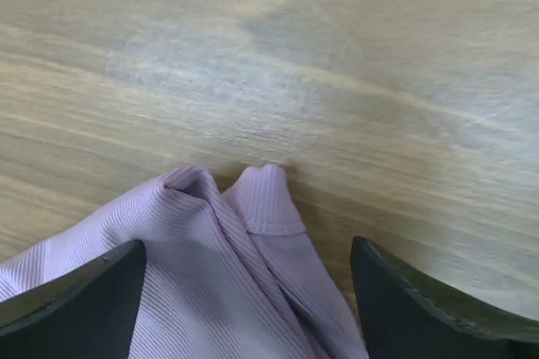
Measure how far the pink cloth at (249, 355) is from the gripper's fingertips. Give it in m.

0.04 meters

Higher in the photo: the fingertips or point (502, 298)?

the fingertips

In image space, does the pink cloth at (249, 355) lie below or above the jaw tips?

below

